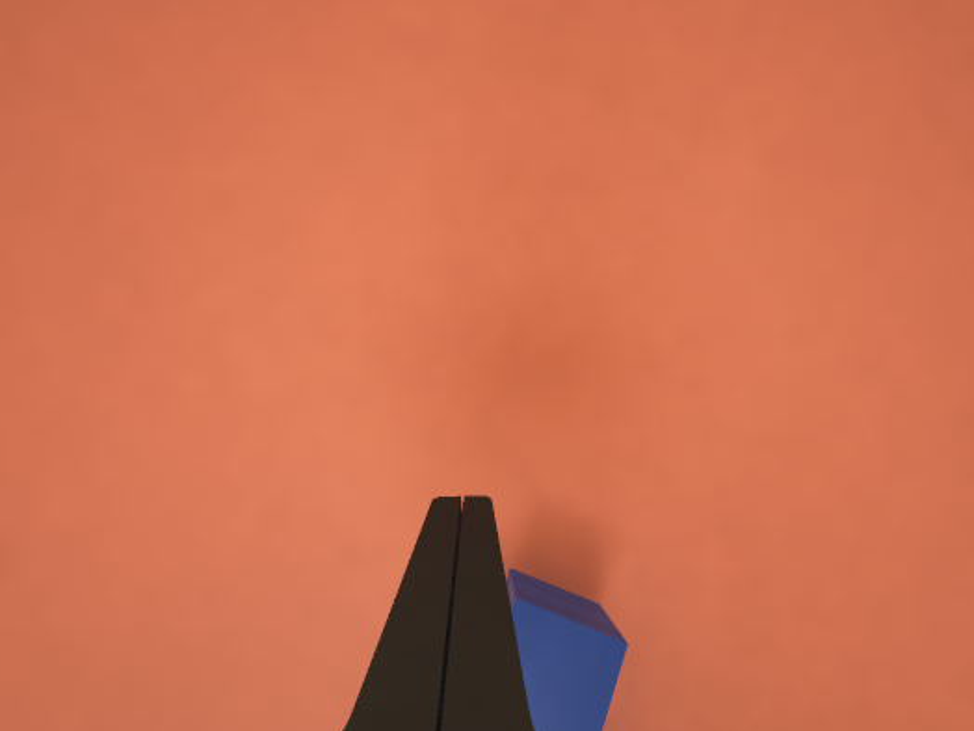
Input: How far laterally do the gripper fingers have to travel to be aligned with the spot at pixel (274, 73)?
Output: Left by 11.7 cm
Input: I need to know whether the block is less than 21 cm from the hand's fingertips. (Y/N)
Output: Y
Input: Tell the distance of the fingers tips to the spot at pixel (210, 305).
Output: About 19.2 cm
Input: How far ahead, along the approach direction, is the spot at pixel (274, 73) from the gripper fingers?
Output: About 23.2 cm
